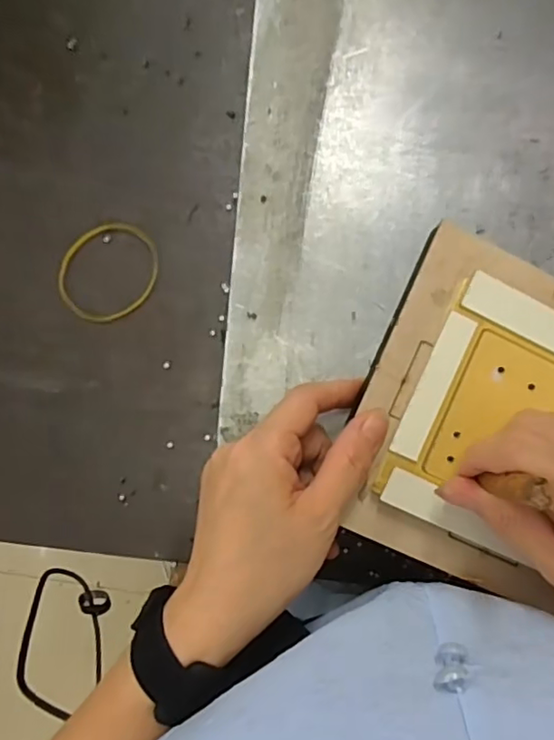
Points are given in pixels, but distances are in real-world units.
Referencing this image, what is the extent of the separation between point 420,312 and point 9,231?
0.790ft

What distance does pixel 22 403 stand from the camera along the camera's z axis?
35.2 cm

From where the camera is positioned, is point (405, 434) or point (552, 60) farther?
point (552, 60)

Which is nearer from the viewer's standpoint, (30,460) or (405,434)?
(405,434)

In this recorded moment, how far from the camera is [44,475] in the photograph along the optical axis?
1.125ft

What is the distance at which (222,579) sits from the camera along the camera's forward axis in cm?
24.9

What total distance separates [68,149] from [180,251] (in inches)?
3.45

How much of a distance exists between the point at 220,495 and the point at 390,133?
218 millimetres

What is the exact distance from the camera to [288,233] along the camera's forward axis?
33.7 centimetres

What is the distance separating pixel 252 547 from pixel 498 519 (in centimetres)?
10.8

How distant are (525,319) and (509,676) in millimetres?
168

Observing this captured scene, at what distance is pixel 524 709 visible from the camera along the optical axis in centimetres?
18.7

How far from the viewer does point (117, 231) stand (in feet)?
1.20

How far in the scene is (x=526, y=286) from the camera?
30.1cm

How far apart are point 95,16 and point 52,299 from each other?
0.17 metres

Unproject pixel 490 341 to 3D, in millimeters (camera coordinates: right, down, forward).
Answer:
(106, -12, 289)

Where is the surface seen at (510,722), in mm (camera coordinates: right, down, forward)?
(81, 122, 183)

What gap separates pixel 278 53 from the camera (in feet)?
1.14

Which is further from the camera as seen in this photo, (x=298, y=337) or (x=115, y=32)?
(x=115, y=32)

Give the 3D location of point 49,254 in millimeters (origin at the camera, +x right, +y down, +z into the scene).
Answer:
(-130, -63, 364)

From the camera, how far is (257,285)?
0.33 m

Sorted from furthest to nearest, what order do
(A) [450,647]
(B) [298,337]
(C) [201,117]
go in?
(C) [201,117]
(B) [298,337]
(A) [450,647]

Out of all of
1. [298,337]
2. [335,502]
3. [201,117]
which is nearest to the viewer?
[335,502]
